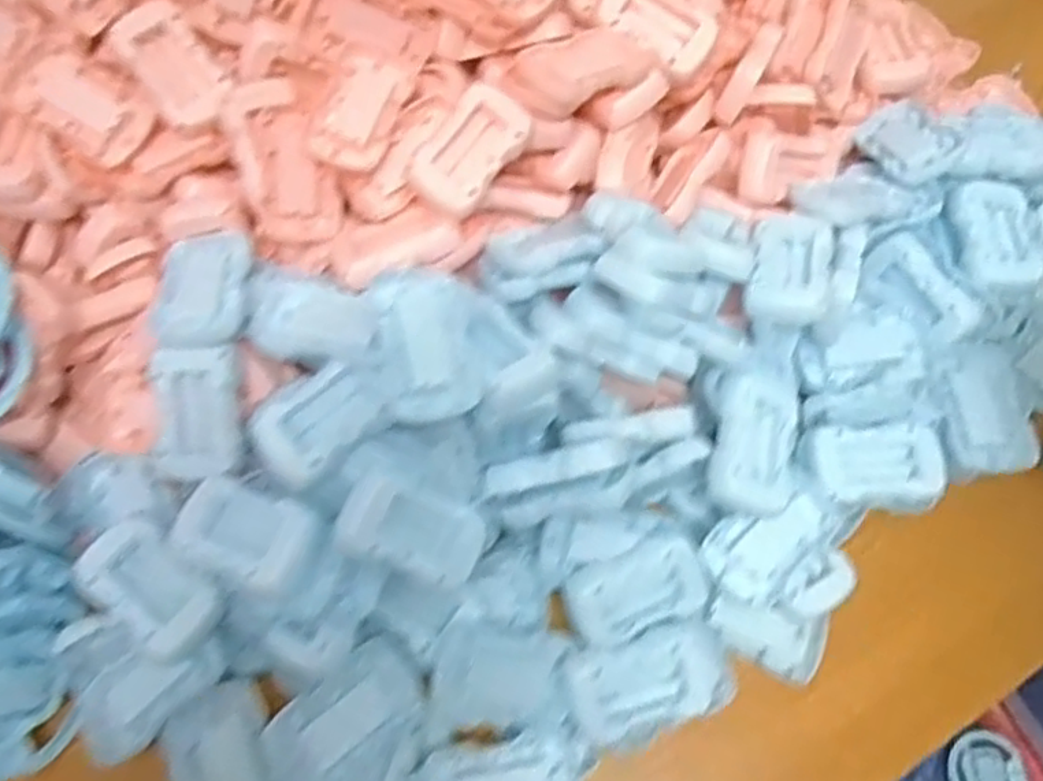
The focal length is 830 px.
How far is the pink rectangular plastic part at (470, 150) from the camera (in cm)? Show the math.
Opposite edges: (511, 98), (427, 202)
True size ≈ 8.8 cm
Apparent size = √((511 - 427)² + (202 - 98)²) = 134 px
Distance from the camera = focal length × true size / apparent size = 830 × 8.8 / 134 = 54.5 cm
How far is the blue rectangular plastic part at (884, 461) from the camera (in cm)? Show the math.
Opposite edges: (808, 469), (946, 462)
True size ≈ 9.3 cm
Apparent size = √((946 - 808)² + (469 - 462)²) = 138 px
Distance from the camera = focal length × true size / apparent size = 830 × 9.3 / 138 = 55.9 cm
